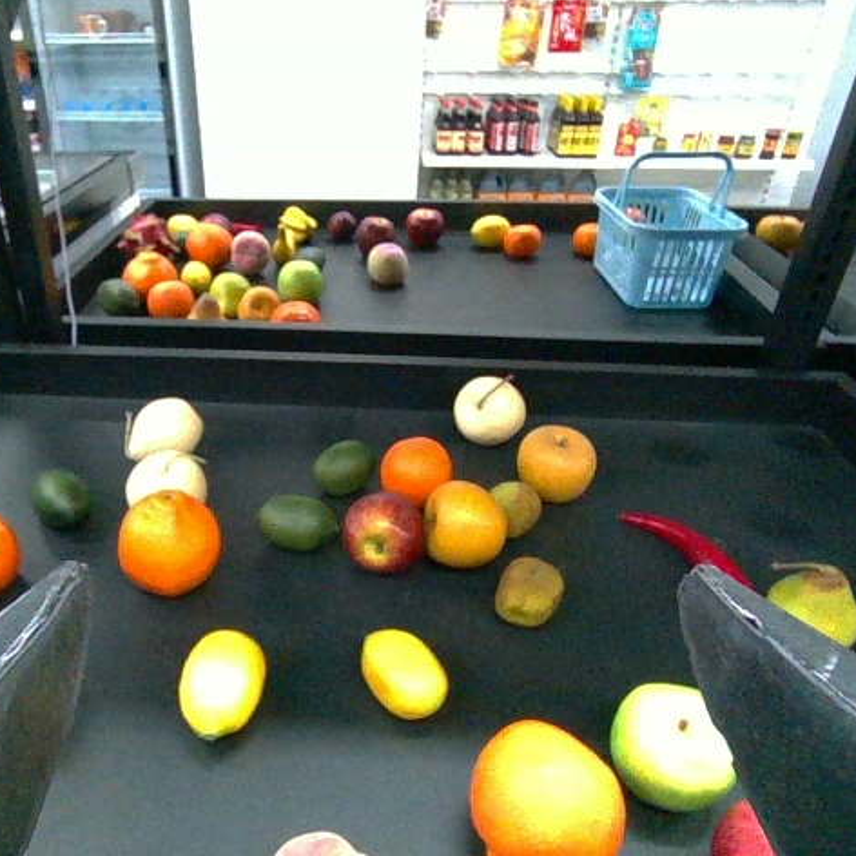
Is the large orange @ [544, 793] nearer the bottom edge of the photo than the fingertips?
Yes.

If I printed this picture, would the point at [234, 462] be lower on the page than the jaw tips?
No.

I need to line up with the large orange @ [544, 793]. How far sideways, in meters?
About 0.128 meters right, I think.

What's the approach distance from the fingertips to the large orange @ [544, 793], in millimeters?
193 millimeters ahead.

